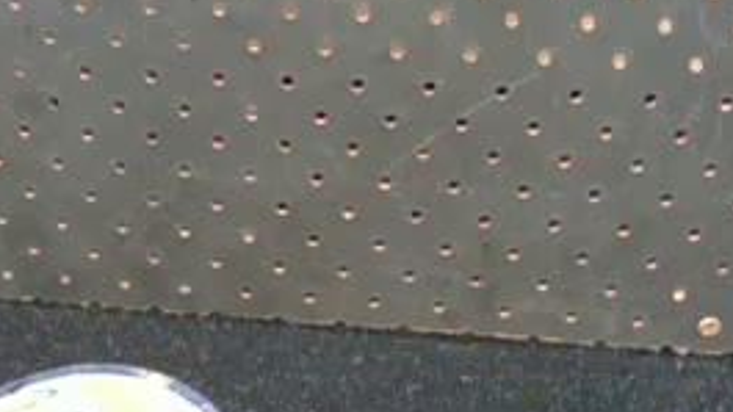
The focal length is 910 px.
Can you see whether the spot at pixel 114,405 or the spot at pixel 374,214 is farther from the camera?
The more distant is the spot at pixel 374,214.
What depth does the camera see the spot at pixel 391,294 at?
The camera is 371 mm from the spot at pixel 391,294.
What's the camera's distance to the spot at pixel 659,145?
I'd estimate 345 mm.
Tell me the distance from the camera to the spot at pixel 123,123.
Its depth is about 340 mm.
